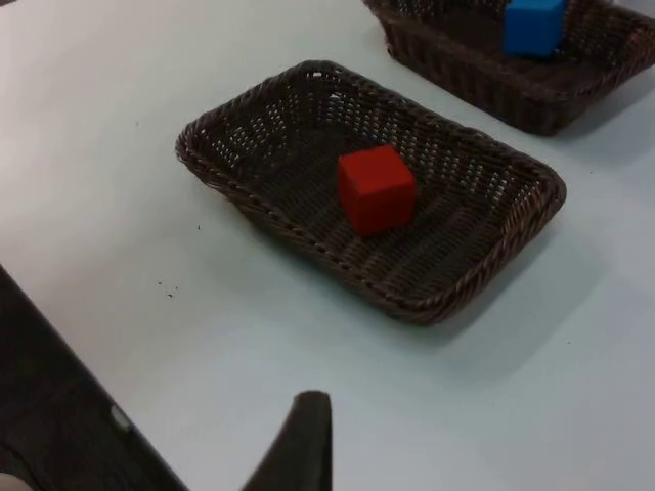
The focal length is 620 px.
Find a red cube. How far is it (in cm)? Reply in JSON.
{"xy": [376, 181], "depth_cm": 49.5}
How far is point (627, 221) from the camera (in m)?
0.547
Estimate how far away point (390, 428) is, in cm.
42.2
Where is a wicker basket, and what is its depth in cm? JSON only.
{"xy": [267, 148], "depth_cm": 59.8}
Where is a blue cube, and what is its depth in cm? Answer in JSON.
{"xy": [533, 20], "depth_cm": 65.7}
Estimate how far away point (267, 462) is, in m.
0.087
